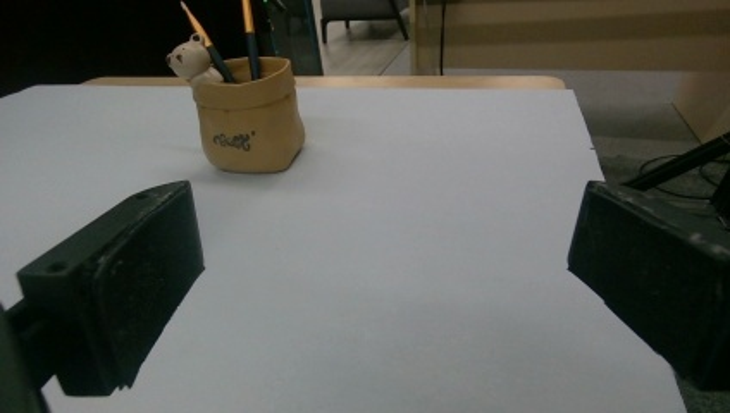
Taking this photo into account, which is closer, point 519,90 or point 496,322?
point 496,322

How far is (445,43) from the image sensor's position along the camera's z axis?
1440 mm

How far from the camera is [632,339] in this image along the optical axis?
15.9cm

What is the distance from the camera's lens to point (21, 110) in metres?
0.522

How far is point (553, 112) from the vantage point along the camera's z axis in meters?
0.335

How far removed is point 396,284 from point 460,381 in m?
0.058

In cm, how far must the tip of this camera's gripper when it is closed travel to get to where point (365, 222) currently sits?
12.7

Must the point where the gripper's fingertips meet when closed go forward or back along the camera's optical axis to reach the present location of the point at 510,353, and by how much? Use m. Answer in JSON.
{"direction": "forward", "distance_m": 0.049}

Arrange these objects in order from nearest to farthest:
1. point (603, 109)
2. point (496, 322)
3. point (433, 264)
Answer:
point (496, 322), point (433, 264), point (603, 109)

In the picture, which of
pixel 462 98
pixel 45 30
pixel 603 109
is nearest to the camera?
pixel 462 98

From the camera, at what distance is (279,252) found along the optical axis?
8.94 inches

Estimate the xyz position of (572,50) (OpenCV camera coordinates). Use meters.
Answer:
(0.734, -0.547, 1.309)

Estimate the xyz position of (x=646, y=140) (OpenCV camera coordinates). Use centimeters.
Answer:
(114.9, -26.7, 151.0)

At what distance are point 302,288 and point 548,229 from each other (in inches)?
5.66

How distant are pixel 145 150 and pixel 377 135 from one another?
0.231m

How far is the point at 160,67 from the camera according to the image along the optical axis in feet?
4.845

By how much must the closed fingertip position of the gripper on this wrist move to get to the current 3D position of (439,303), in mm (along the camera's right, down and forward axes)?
(29, 42, 74)

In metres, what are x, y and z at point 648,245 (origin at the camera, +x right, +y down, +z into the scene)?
(0.054, 0.007, 0.070)

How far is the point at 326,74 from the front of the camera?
2612 millimetres

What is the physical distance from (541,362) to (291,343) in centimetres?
11.1

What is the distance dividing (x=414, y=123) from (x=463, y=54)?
1.250 m

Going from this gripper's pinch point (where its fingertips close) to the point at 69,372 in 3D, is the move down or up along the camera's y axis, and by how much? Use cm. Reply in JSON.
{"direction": "down", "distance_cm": 2.0}

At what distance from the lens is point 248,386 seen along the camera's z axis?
0.536ft

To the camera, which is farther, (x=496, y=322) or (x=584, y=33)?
(x=584, y=33)

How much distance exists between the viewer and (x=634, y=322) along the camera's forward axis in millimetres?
74

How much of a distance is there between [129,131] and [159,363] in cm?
33.0
